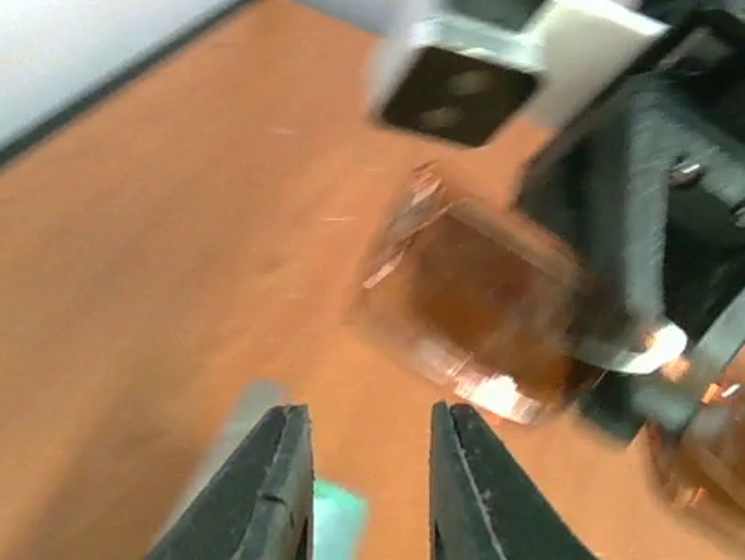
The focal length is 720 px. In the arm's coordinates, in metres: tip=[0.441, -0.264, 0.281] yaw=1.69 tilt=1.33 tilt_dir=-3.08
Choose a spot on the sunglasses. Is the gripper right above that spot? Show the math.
Sunglasses: at (487, 314)
Spot straight below the gripper: below the image
Gap right in the image ≈ 0.034 m
Gap up in the image ≈ 0.056 m
Image right, in the arm's axes = (cos(yaw), sin(yaw)) = (cos(1.69), sin(1.69)) = (-0.119, 0.993)
Image up, in the arm's axes = (-sin(yaw), cos(yaw)) = (-0.993, -0.119)
Move = gap right × image right + gap up × image up = 0.034 × (-0.119, 0.993) + 0.056 × (-0.993, -0.119) = (-0.060, 0.027) m
Goal = tip + move = (0.441, -0.264) + (-0.060, 0.027) = (0.381, -0.237) m
Distance to move = √((-0.060)² + 0.027²) = 0.066 m
Lined up (within 0.02 m)? 0.066 ≥ 0.02, so no
